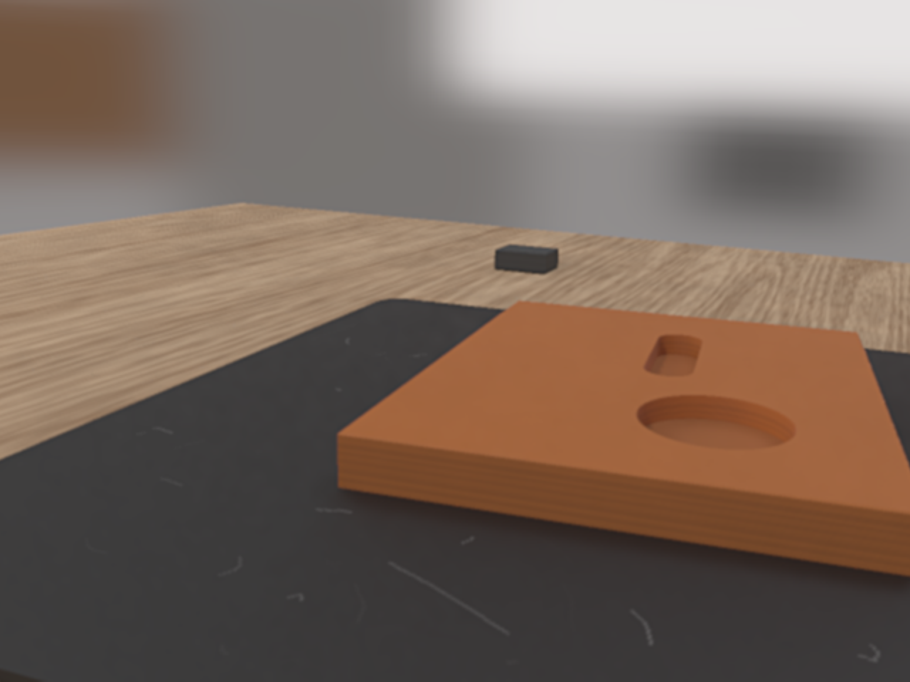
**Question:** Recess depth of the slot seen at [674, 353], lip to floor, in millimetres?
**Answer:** 8

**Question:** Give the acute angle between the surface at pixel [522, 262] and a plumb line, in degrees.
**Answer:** 0

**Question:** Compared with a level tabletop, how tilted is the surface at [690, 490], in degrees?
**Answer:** 89

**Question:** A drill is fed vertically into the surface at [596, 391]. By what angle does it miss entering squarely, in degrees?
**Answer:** 0

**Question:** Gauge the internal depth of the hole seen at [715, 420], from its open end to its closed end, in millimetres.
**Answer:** 8

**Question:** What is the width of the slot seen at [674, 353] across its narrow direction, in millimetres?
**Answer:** 17

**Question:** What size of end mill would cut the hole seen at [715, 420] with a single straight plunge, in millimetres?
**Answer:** 45

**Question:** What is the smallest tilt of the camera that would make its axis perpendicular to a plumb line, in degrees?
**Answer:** 15

